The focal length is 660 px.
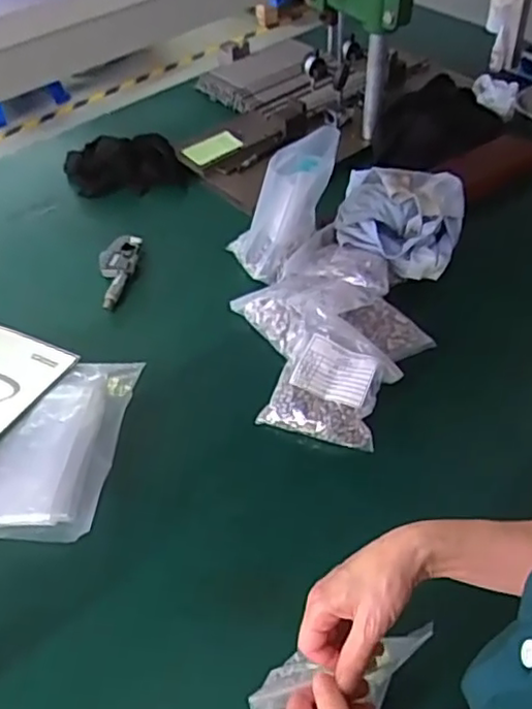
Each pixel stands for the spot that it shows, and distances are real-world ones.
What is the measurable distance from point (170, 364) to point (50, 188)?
0.504m

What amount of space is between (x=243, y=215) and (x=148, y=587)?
0.662m

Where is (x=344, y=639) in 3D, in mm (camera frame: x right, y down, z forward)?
(57, 208, 468)

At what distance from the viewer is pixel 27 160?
1310 millimetres

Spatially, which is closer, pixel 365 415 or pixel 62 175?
pixel 365 415

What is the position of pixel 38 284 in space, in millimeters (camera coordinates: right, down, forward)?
(-334, -103, 993)

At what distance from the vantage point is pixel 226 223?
111.3 centimetres

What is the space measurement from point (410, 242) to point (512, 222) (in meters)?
0.286

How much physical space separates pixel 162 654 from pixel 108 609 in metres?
0.074

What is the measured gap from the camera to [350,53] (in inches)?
49.25

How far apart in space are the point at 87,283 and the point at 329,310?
0.389 meters

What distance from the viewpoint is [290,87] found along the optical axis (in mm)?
1390

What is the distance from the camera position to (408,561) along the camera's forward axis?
1.442 feet

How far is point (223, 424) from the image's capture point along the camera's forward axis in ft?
2.684

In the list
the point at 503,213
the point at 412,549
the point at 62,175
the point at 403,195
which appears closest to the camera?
the point at 412,549

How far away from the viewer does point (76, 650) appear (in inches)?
25.54

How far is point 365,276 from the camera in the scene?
90.8cm

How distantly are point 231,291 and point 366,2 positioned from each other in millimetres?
527

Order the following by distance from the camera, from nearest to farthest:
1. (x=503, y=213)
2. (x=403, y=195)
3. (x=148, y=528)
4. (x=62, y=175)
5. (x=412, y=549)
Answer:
(x=412, y=549) → (x=148, y=528) → (x=403, y=195) → (x=503, y=213) → (x=62, y=175)

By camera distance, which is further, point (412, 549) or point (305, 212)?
point (305, 212)

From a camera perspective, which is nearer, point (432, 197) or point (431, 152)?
point (432, 197)

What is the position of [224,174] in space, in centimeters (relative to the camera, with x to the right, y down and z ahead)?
(-7.2, -31.7, 117.9)

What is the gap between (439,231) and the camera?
0.897 meters
